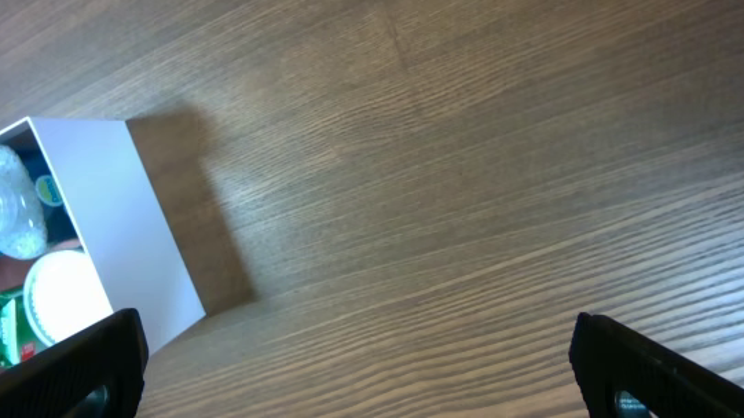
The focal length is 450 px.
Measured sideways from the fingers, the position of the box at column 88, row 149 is 22.2 centimetres left.
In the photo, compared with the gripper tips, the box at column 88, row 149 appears higher.
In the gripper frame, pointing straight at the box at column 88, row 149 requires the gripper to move down.
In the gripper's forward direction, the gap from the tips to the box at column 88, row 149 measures 24.8 centimetres.
